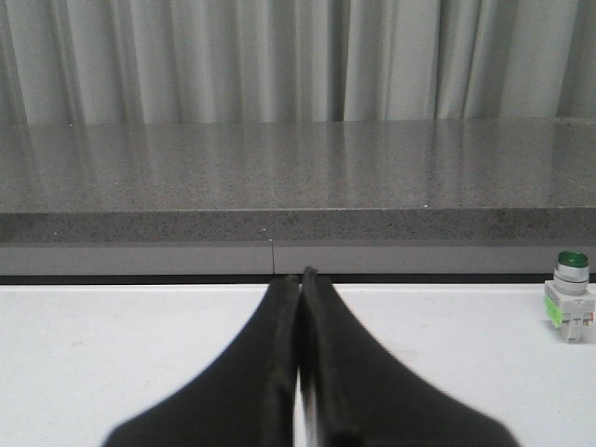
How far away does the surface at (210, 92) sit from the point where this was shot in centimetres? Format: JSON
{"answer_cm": 113.9}
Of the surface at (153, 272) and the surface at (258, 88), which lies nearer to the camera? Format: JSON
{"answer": "surface at (153, 272)"}
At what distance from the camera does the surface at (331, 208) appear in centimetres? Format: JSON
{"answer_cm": 51.6}
